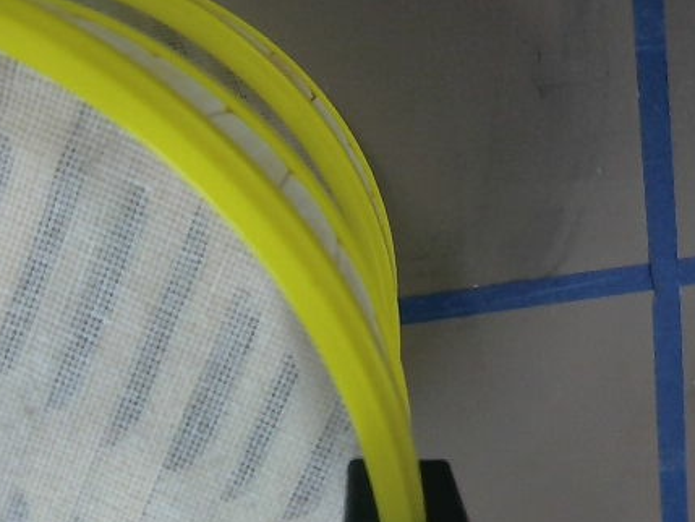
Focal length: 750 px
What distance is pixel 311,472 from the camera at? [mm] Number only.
157
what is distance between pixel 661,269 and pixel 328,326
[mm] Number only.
181
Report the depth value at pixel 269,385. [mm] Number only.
154
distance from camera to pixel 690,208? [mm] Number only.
255
